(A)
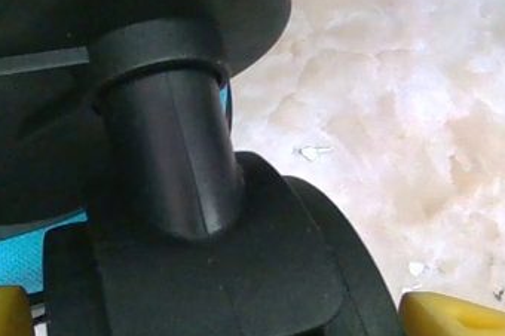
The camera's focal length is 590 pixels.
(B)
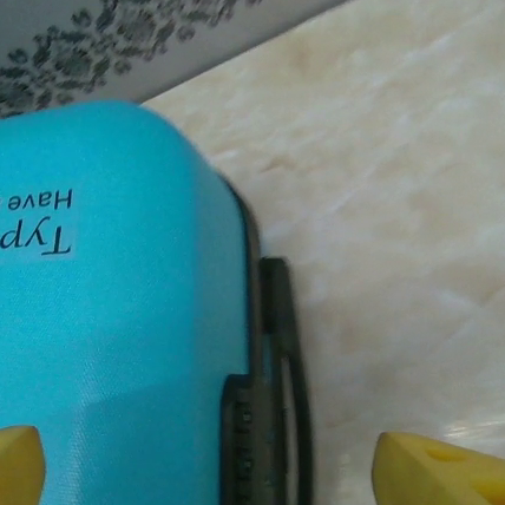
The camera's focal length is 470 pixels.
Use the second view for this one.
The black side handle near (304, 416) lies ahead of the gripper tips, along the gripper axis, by 138 millimeters.
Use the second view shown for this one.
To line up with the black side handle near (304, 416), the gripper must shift right.
